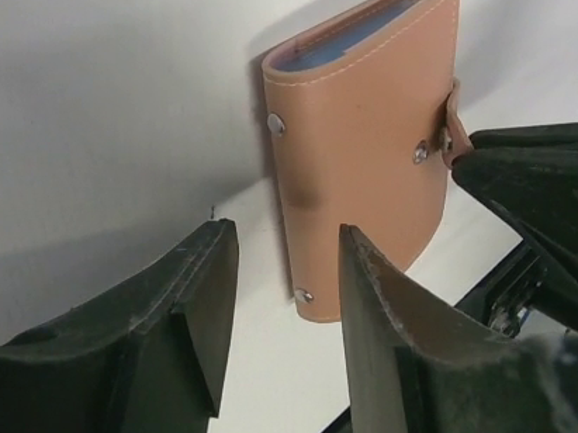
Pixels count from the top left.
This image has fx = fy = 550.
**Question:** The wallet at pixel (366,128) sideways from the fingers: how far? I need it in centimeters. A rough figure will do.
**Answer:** right by 2

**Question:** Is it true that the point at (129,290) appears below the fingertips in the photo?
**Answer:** yes

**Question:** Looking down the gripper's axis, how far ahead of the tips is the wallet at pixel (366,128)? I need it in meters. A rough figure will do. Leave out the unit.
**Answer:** 0.03

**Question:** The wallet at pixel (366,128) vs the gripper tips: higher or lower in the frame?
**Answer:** higher

